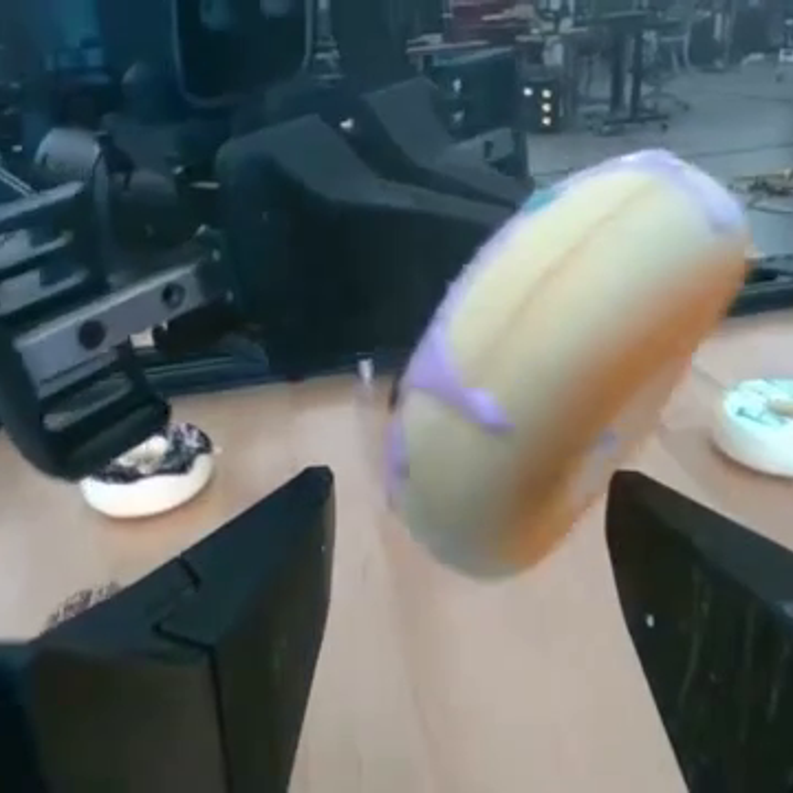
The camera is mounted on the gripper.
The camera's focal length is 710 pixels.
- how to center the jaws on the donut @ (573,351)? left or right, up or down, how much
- Move 0.4 inches to the right and 1.1 inches up.
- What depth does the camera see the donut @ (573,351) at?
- Looks like 3.6 inches.
